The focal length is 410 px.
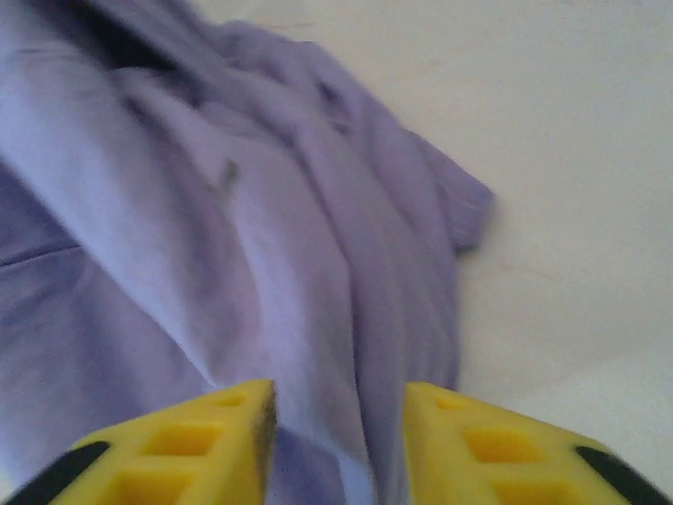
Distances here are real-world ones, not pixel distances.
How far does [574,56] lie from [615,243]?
0.135 meters

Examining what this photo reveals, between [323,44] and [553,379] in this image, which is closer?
[553,379]

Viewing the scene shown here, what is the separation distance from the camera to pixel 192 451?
73 mm

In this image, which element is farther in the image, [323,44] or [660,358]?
[323,44]

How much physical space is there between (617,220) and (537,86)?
0.103 metres

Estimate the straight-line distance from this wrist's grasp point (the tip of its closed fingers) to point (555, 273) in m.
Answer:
0.158

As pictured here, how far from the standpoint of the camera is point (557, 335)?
0.192 m

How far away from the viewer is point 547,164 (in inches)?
9.18

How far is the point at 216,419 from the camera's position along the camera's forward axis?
72 millimetres

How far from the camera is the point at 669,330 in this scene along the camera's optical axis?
0.593ft

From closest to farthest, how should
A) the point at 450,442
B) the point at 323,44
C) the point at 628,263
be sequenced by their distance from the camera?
the point at 450,442, the point at 628,263, the point at 323,44

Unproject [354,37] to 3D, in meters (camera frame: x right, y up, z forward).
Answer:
(0.017, 0.174, 0.332)

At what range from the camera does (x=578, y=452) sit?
6.2cm

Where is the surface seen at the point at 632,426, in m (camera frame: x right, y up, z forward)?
(0.123, -0.072, 0.169)

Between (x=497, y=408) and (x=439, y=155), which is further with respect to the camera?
(x=439, y=155)

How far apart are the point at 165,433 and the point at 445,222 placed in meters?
0.183

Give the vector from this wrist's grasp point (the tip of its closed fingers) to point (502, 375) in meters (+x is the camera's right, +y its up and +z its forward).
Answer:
(0.077, -0.023, 0.098)

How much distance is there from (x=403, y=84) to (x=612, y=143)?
0.138 metres

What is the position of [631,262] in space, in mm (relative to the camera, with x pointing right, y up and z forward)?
(143, -5, 197)

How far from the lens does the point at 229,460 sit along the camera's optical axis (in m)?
0.062

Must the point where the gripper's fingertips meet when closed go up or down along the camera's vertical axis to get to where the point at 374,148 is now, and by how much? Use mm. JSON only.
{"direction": "up", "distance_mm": 95}

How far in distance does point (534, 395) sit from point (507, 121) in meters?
0.162

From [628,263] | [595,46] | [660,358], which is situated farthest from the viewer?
[595,46]

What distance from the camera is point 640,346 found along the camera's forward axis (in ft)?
0.594

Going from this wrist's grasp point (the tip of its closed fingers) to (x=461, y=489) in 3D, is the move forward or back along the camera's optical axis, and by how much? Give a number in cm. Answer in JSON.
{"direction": "back", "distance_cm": 3.8}

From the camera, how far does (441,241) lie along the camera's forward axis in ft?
0.712

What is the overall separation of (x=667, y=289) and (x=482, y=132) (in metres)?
0.130
